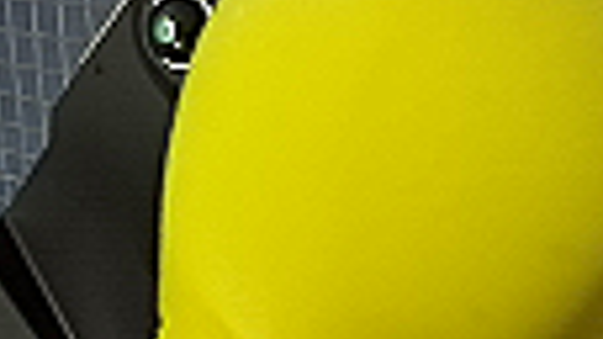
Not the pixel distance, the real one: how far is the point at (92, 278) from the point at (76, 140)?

~15.7 cm

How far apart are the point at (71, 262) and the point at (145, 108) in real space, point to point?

~22.8 cm

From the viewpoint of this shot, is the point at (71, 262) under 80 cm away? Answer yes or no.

yes

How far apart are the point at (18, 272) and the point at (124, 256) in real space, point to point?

~16.4 cm

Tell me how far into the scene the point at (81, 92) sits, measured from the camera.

~36.6 cm

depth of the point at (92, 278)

~45.4 cm

